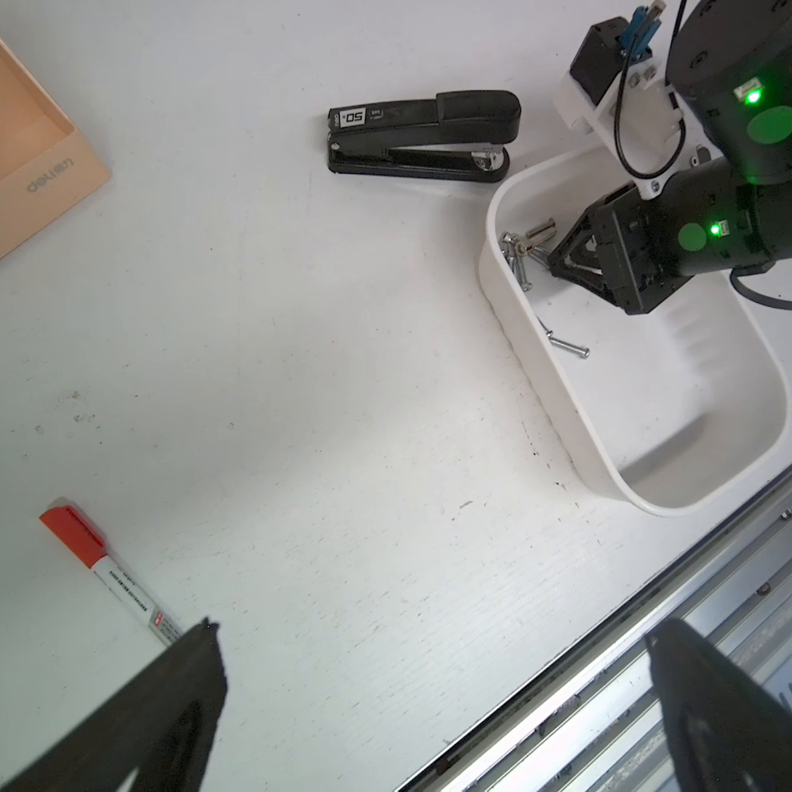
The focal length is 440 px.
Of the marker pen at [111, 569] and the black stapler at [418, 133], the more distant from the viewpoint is the black stapler.
